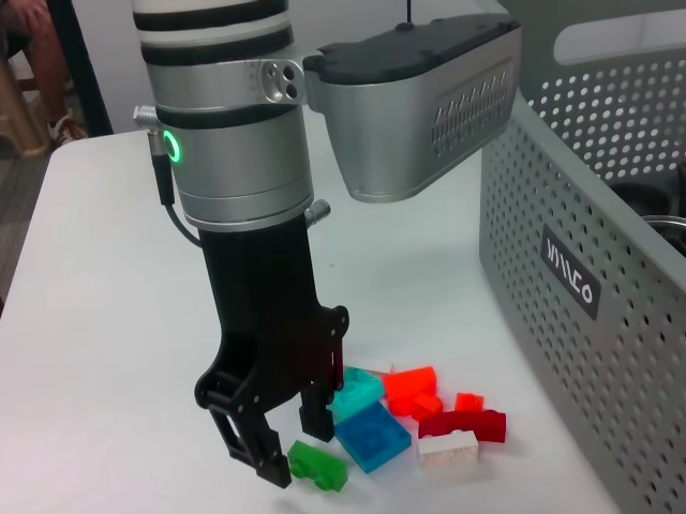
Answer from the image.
Does the small pale block seen at x=456, y=449 measure wider than 30 mm? Yes or no?
Answer:
No.
Hey, the place where the blue block seen at x=370, y=434 is: how would the green block seen at x=313, y=465 have to move to get there, in the camera's left/right, up/down and forward/back? Report lengths in millimetres.
Answer:
31 mm right; 13 mm up; 15 mm forward.
Which 3D move takes the green block seen at x=313, y=465 to the small pale block seen at x=456, y=449, stated as camera left/right, up/down and forward/back distances? Report lengths in millimetres.
Answer:
77 mm right; 8 mm up; 2 mm forward.
Given the red block seen at x=487, y=423, is the blue block seen at x=370, y=434 left or right of it in the image?
Answer:
Left.
In the robot's view, is the blue block seen at x=370, y=434 wider than 50 mm? Yes or no?
Answer:
No.
